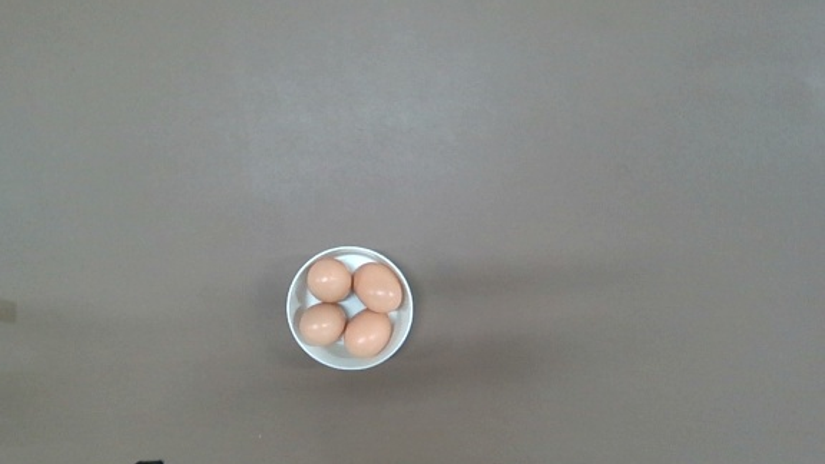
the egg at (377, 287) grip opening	4 cm.
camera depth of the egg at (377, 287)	52 cm.
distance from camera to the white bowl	55 cm.
